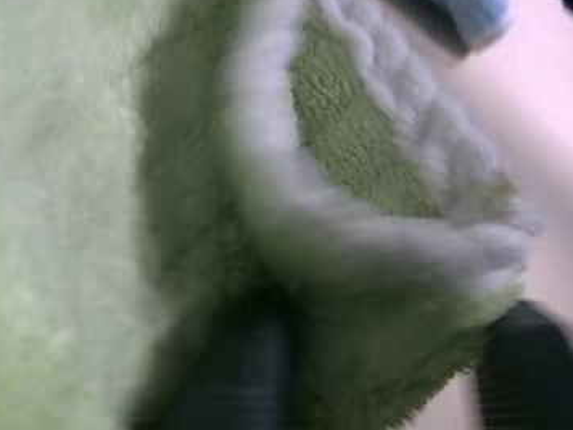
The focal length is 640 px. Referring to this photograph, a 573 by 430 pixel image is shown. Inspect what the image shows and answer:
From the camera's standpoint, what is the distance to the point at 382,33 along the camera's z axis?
0.362 ft

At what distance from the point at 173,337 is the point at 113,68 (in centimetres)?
4.0

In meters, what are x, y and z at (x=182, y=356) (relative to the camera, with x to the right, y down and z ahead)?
(-0.013, 0.018, 0.079)

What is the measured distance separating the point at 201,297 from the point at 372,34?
54mm

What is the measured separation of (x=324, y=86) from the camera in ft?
0.333

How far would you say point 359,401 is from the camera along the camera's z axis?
0.272 ft

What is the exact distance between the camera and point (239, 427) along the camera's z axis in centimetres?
6.1

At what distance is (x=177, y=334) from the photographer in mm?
80

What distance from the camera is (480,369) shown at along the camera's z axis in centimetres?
7.7

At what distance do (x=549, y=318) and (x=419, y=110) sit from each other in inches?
1.59

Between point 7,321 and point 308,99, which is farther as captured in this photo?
point 308,99

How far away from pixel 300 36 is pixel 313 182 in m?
0.030

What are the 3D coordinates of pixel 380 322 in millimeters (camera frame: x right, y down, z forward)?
(12, 13, 77)

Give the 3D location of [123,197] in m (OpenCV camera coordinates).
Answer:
(-0.021, -0.002, 0.083)

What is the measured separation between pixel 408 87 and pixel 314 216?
3.5 centimetres

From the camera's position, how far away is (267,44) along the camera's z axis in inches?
3.79

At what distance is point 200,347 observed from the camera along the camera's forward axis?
8.0 cm

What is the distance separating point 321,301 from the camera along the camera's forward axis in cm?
8.1

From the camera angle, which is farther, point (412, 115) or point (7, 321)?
point (412, 115)
